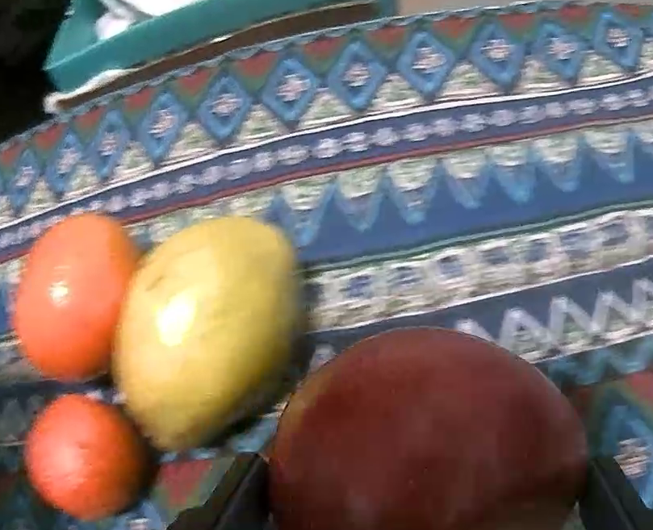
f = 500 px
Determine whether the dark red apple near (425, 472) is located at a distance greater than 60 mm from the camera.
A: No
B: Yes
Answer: B
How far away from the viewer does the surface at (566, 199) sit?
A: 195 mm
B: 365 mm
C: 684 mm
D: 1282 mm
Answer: A
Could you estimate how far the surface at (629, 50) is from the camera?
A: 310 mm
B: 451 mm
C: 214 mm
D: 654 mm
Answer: C
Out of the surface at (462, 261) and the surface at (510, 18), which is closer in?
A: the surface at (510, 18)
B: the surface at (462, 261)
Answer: B
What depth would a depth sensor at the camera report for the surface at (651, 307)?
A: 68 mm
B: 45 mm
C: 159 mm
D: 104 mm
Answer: C
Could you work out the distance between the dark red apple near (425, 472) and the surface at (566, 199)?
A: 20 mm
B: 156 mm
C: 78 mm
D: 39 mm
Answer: B
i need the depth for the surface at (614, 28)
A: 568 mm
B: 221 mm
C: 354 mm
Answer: B
